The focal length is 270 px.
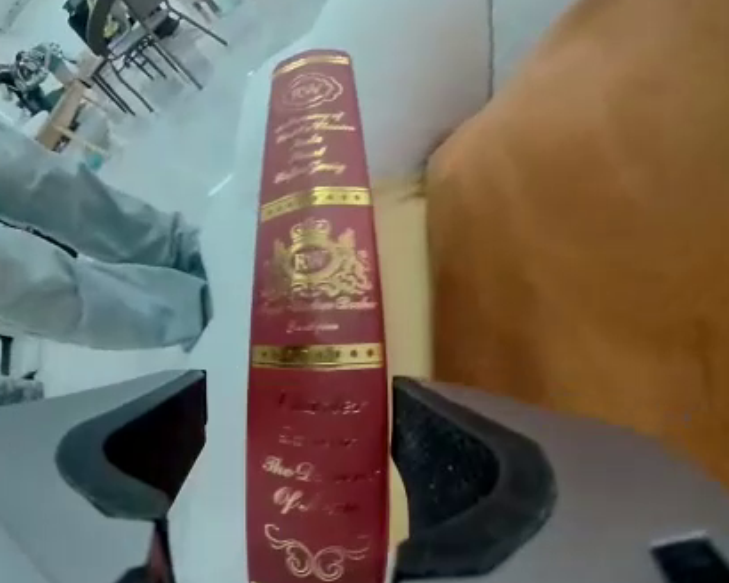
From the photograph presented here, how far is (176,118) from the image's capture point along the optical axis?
0.980m

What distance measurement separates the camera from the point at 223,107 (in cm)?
88.4

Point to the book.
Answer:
(320,333)

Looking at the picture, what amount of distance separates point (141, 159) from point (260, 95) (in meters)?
1.294

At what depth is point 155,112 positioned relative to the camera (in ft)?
3.527

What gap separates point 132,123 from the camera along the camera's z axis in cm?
114.2

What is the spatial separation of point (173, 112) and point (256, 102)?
1.323 m

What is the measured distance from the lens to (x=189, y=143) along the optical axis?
34.87 inches

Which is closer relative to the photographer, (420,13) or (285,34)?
(420,13)

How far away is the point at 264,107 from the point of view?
27.6 centimetres

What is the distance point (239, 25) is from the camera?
3.650 ft

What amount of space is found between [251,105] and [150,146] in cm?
126.9

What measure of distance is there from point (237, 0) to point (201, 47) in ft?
2.487

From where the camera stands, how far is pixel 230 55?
1014 millimetres

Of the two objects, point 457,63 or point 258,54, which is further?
point 258,54

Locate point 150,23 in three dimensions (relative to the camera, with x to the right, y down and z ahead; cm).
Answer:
(-91.2, -122.0, 60.3)

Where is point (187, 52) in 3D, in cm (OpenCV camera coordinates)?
(-120.9, -174.7, 121.3)
